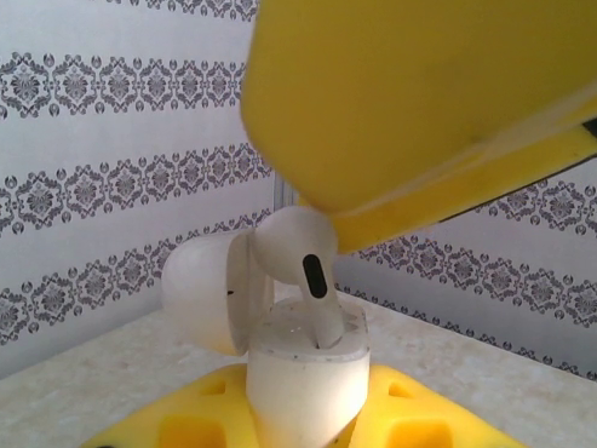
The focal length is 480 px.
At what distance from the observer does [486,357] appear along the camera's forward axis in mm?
661

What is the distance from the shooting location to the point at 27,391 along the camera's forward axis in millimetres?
548

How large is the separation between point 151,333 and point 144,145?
0.879ft

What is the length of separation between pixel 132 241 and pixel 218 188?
0.180 metres

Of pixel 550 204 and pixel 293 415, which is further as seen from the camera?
pixel 550 204

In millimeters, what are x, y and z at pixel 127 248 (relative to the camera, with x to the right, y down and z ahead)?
(-249, 36, 694)

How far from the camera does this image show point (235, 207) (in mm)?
860

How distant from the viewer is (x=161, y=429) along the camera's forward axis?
67 mm

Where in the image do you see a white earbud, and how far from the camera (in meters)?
[306, 263], 0.079 meters

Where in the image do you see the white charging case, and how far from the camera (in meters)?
(291,444), 0.071 meters

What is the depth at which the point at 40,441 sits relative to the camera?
0.479 meters

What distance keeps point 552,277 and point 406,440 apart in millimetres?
715

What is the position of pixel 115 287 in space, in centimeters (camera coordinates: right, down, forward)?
(-26.5, 9.2, 68.9)

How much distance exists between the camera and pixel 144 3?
630 mm

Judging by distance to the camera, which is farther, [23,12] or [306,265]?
[23,12]

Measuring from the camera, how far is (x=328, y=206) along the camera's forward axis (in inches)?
1.82

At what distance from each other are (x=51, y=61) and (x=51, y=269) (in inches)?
10.07

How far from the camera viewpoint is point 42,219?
0.586 meters

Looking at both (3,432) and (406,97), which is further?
(3,432)
